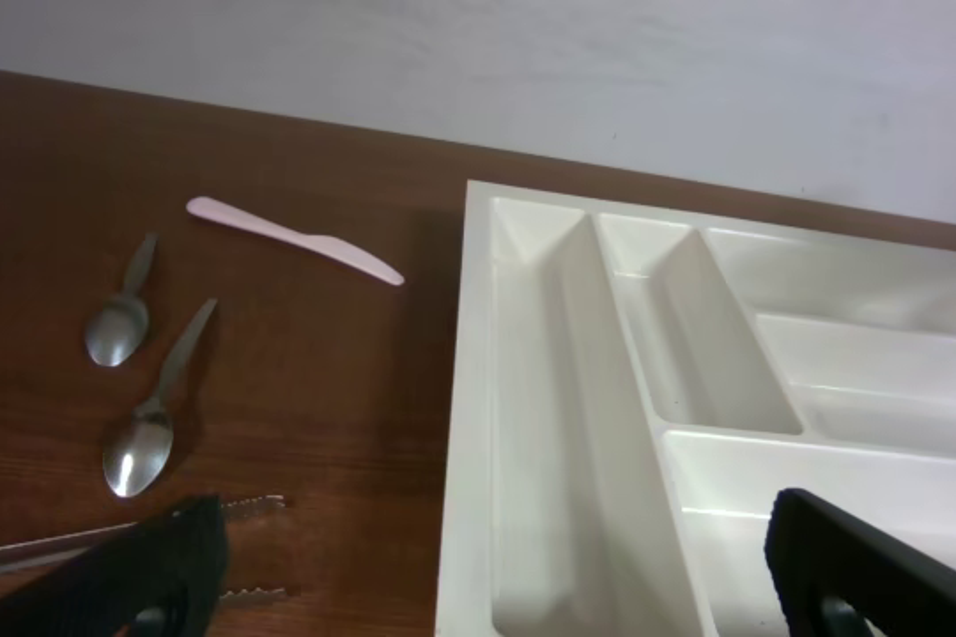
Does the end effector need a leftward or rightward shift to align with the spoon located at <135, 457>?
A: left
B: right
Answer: A
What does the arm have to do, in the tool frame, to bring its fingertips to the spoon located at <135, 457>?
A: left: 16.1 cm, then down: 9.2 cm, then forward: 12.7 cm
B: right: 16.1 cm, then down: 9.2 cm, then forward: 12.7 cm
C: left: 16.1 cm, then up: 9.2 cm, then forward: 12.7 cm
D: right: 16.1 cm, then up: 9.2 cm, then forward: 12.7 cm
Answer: A
